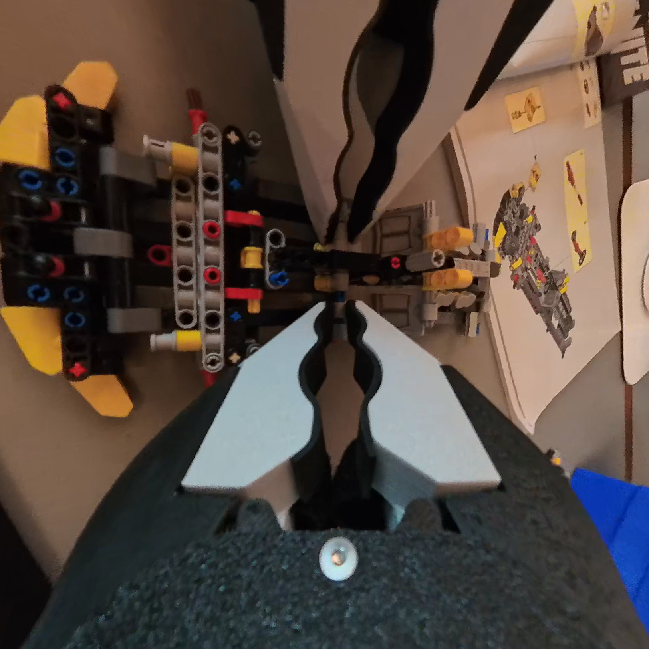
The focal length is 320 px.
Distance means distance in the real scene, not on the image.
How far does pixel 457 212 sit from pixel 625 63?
0.213 metres

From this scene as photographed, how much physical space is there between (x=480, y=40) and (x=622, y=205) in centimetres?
32.8

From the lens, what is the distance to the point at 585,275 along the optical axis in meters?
0.286

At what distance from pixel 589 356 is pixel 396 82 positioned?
12.75 inches

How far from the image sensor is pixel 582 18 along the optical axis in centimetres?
21.2

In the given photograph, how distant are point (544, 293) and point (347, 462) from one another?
0.704 ft

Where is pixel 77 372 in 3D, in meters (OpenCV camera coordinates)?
(-0.078, 0.016, 0.107)

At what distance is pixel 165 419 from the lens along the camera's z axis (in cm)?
14.1

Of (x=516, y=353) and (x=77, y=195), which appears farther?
(x=516, y=353)

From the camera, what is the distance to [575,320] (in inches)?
11.24

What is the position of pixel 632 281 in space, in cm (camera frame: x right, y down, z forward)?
(33.4, -4.5, 33.1)

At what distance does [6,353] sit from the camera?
118mm

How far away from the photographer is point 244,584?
0.046 metres

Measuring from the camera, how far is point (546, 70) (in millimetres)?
231

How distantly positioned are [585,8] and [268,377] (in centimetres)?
31.9

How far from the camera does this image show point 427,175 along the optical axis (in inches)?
7.72

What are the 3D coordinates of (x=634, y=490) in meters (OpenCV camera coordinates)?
(0.281, 0.151, 0.268)

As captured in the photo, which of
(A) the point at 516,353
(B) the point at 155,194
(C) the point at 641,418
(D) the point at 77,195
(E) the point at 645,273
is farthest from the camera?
(C) the point at 641,418

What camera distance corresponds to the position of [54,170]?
0.102m

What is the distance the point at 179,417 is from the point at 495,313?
22.5cm

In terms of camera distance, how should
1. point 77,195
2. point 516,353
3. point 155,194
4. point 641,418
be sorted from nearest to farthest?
1. point 77,195
2. point 155,194
3. point 516,353
4. point 641,418

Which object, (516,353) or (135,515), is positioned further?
(516,353)
